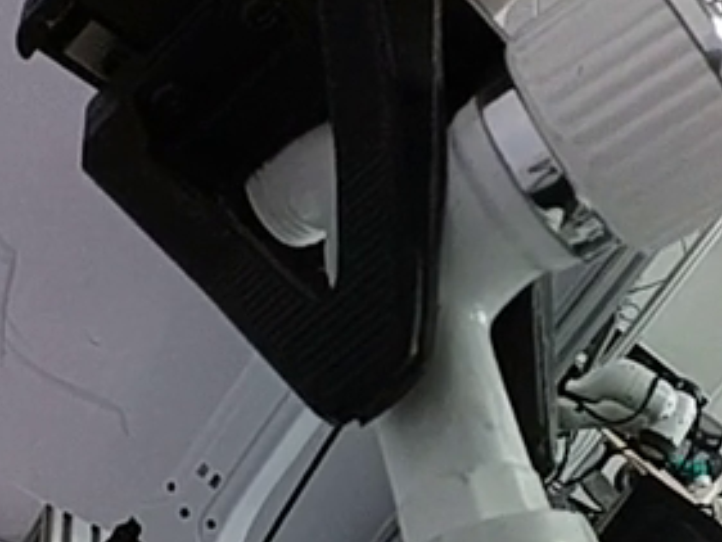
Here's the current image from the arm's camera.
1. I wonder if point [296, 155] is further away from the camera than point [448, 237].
Yes.
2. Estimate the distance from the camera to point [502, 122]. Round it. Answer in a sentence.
It's about 11 cm away.
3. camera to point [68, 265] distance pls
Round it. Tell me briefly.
66 cm.
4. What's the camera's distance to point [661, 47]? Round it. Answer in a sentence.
It's 9 cm away.
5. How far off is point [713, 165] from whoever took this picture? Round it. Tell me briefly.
Around 10 cm.
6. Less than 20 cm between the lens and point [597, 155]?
Yes.
